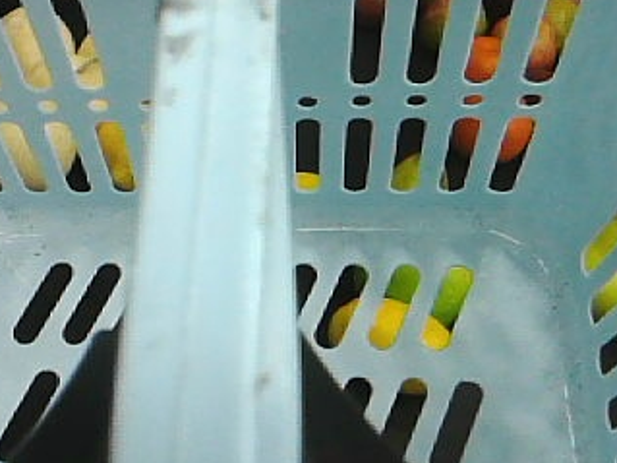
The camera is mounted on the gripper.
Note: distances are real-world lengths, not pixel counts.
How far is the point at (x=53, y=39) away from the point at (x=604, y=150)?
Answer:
16.1 cm.
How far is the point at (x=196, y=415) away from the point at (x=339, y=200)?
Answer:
25.2 cm.
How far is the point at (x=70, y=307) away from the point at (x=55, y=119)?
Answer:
8.2 cm.
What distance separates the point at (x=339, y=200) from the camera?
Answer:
33.2 cm.
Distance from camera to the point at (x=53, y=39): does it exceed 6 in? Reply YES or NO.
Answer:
YES.
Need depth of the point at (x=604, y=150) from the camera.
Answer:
28.1 cm.
